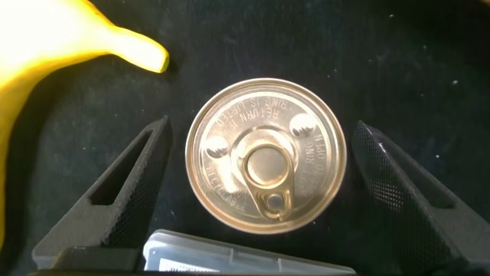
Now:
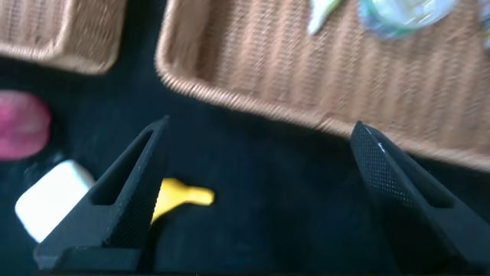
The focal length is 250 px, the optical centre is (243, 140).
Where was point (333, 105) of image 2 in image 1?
out of view
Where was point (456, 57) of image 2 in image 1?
out of view
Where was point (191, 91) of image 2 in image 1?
out of view
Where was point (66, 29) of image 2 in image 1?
out of view
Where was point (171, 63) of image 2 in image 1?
out of view
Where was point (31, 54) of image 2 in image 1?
out of view
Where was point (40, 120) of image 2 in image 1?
out of view
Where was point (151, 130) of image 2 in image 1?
on the gripper
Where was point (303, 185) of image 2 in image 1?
[347, 75]
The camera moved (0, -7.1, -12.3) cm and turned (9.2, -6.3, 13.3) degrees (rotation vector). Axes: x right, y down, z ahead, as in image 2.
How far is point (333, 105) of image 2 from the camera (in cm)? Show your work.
Same point in image 1: out of view, so can't triangulate
Depth by eye ≈ 23.4 cm
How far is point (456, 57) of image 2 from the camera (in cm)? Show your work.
Same point in image 1: out of view, so can't triangulate
Depth by eye ≈ 22.0 cm
